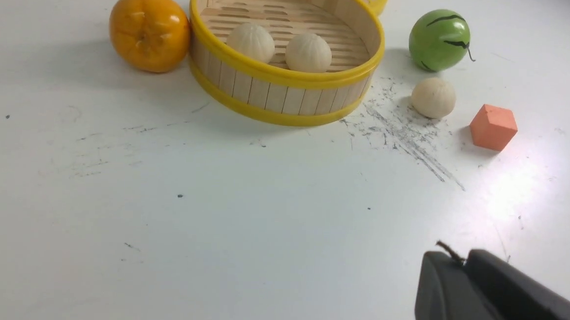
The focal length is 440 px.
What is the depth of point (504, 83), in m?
0.619
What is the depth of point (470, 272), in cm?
10.2
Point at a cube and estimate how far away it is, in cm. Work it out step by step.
Location: (493, 124)
Edge pixels: (488, 148), (499, 107)
Size in pixels = sqrt((499 - 488)^2 + (148 - 107)^2) = 42 px
Real size ≈ 4.9 cm
Depth = focal length * real size / size in pixels = 440 * 4.9 / 42 = 51.3 cm
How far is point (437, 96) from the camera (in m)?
0.512
